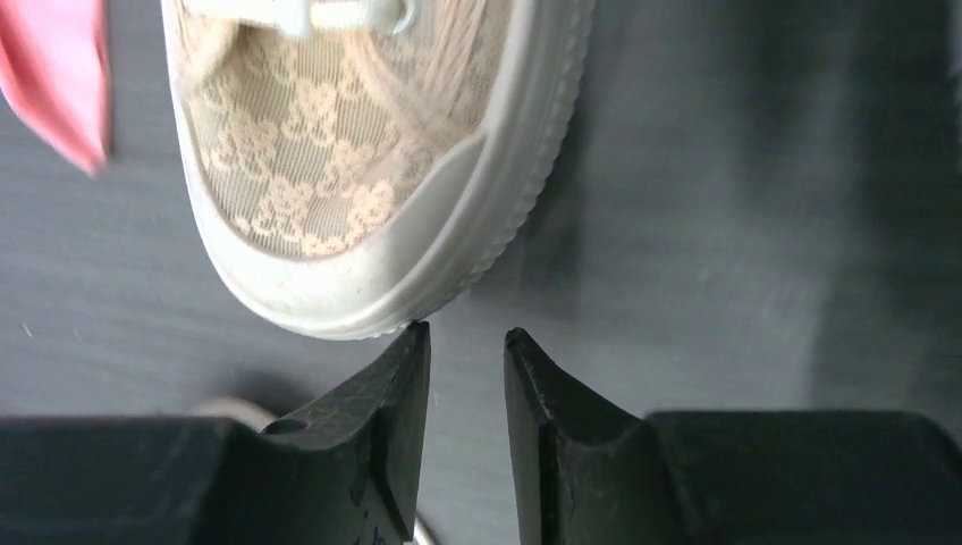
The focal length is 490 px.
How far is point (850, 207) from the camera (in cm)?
12.3
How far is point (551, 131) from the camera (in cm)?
11.5
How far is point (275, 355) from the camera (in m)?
0.20
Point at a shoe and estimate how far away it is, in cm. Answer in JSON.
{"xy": [372, 112], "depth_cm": 11.9}
